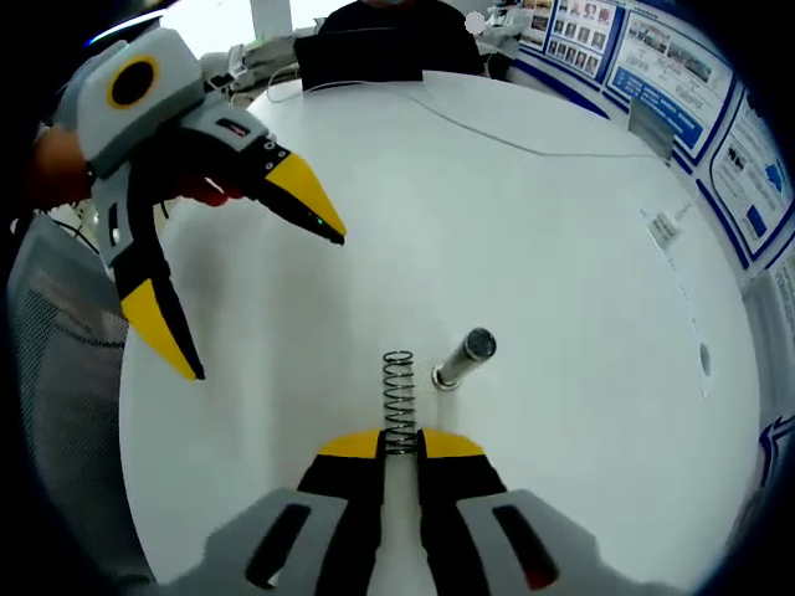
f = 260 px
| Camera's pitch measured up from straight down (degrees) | 28 |
